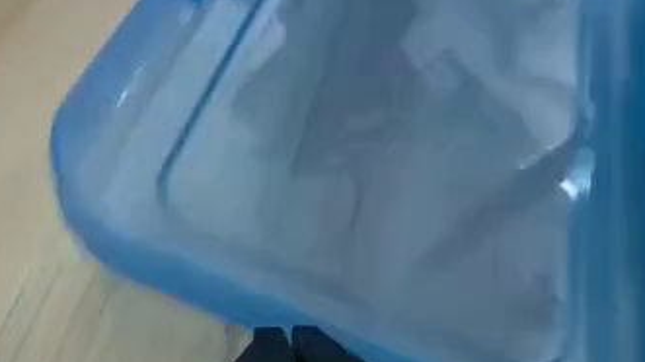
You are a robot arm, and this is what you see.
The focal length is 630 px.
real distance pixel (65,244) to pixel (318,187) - 7.2 centimeters
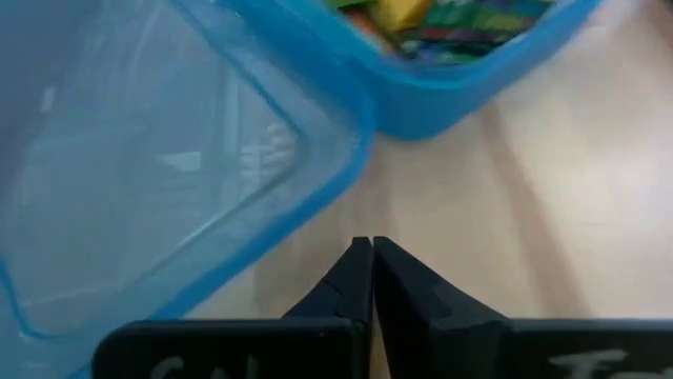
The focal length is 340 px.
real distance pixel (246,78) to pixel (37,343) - 11.6 centimeters
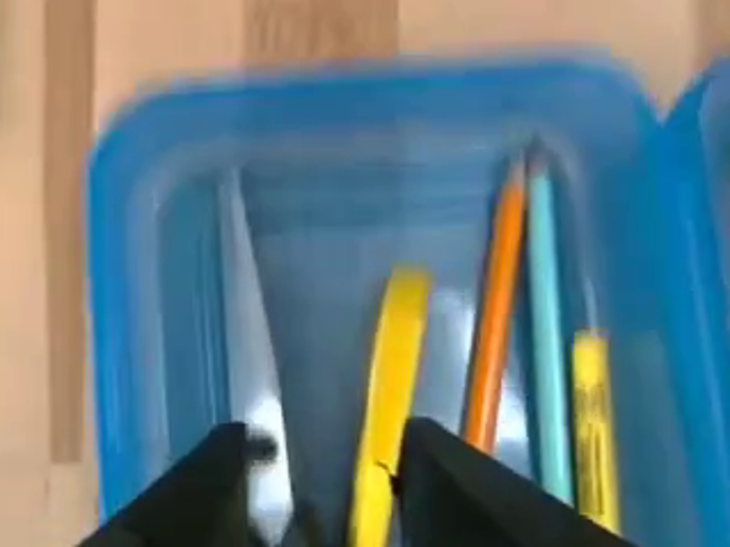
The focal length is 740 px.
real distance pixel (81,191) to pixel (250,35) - 6.7 centimeters
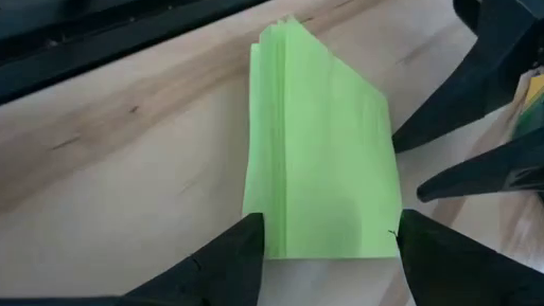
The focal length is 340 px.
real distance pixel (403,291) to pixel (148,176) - 11.8 centimeters
